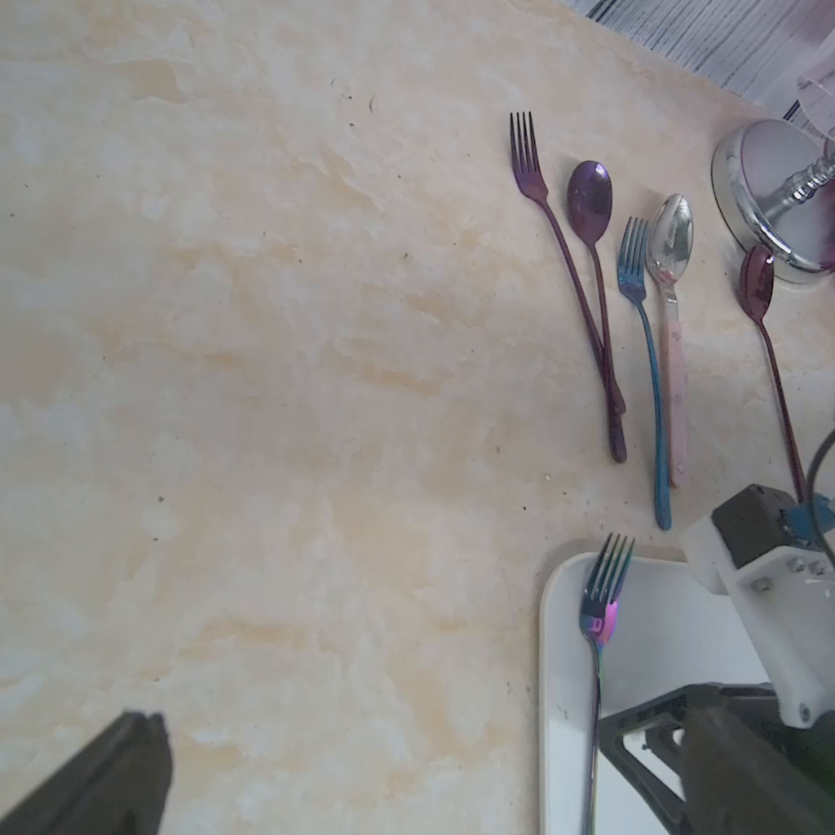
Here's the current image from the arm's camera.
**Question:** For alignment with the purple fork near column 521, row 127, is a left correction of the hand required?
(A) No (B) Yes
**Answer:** A

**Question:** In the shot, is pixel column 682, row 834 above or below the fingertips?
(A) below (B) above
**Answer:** A

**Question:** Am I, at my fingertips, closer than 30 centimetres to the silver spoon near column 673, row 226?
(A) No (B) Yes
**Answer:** A

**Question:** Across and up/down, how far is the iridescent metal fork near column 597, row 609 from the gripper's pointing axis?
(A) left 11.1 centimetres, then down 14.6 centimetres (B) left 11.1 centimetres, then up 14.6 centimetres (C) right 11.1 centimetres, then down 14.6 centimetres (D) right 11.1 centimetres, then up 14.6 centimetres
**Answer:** C

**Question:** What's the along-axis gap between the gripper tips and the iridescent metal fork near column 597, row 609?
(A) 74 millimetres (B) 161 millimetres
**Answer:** B

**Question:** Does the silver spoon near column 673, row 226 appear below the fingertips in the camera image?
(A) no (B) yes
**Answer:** A

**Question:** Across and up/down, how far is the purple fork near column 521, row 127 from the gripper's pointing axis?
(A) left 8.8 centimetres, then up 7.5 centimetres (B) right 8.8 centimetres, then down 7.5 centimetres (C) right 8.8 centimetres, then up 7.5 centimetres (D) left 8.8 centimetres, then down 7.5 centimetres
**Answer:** C

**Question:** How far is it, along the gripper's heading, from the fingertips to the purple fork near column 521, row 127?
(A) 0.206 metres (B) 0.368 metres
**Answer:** B

